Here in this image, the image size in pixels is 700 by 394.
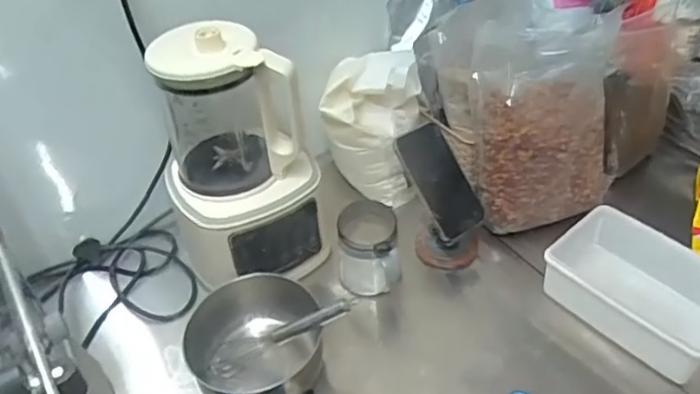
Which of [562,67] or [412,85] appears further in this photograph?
[412,85]

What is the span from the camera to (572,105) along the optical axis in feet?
2.866

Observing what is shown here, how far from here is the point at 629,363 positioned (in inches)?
28.90

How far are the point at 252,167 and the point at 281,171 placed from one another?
0.038 metres

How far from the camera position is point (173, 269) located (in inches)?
34.97

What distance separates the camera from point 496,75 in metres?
0.845

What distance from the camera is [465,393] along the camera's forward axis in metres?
0.732

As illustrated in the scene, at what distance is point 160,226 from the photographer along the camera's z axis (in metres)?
0.929

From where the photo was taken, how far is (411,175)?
835mm

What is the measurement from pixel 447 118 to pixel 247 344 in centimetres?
46.4

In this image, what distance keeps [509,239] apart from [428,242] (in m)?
0.124

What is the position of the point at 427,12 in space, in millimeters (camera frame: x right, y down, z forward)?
(132, -315, 1001)

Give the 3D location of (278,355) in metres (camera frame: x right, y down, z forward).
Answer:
(-0.087, 0.197, 0.774)

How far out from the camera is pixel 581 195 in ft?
2.869

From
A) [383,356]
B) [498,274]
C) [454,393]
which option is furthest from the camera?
[498,274]

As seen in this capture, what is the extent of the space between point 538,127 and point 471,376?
0.344m

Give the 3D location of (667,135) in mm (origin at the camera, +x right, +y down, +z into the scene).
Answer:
(557, -106, 1009)

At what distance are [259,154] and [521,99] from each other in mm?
393

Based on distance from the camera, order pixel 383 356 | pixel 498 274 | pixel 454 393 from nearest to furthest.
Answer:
pixel 454 393
pixel 383 356
pixel 498 274

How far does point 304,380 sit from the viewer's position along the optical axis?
0.727 meters

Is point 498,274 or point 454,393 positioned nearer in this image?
point 454,393

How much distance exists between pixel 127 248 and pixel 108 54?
289mm

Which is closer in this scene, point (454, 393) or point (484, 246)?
point (454, 393)
